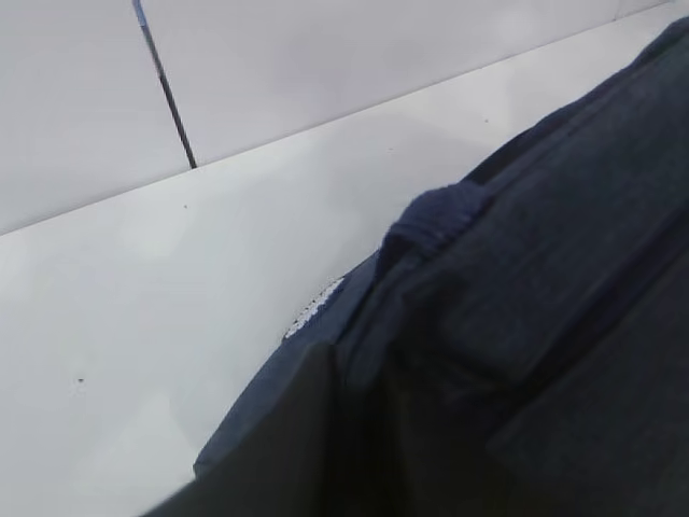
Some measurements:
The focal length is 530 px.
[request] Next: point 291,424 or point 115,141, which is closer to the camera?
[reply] point 291,424
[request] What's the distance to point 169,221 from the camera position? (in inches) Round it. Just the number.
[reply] 15
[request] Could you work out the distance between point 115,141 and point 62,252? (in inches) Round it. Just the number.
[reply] 3
